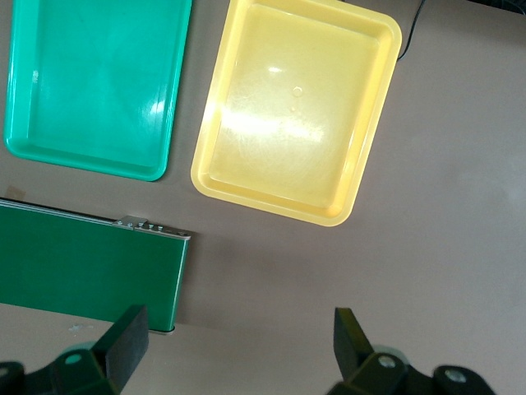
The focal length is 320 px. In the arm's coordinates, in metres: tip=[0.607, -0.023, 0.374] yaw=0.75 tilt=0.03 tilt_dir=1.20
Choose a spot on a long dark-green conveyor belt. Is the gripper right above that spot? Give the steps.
Long dark-green conveyor belt: pixel (82, 262)
Spot straight below the gripper: (251, 211)
Offset right in the picture ≈ -0.252 m
Offset up in the picture ≈ -0.064 m
Picture right, in the arm's axes = (cos(yaw), sin(yaw)) = (cos(0.75), sin(0.75)) = (0.732, 0.682)
Picture up, in the arm's axes = (-sin(yaw), cos(yaw)) = (-0.682, 0.732)
Move = offset right × picture right + offset up × picture up = -0.252 × (0.732, 0.682) + (-0.064) × (-0.682, 0.732) = (-0.141, -0.219) m
New position = tip + move = (0.607, -0.023) + (-0.141, -0.219) = (0.466, -0.242) m
Length of the move = √((-0.141)² + (-0.219)²) = 0.260 m
Lined up (within 0.02 m)? 0.260 ≥ 0.02, so no
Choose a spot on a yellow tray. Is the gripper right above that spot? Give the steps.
Yellow tray: pixel (301, 112)
Spot straight below the gripper: (251, 211)
Offset right in the picture ≈ 0.083 m
Offset up in the picture ≈ 0.161 m
Picture right, in the arm's axes = (cos(yaw), sin(yaw)) = (cos(0.75), sin(0.75)) = (0.732, 0.682)
Picture up, in the arm's axes = (-sin(yaw), cos(yaw)) = (-0.682, 0.732)
Move = offset right × picture right + offset up × picture up = 0.083 × (0.732, 0.682) + 0.161 × (-0.682, 0.732) = (-0.049, 0.174) m
New position = tip + move = (0.607, -0.023) + (-0.049, 0.174) = (0.558, 0.151) m
Length of the move = √((-0.049)² + 0.174²) = 0.181 m
Lined up (within 0.02 m)? 0.181 ≥ 0.02, so no
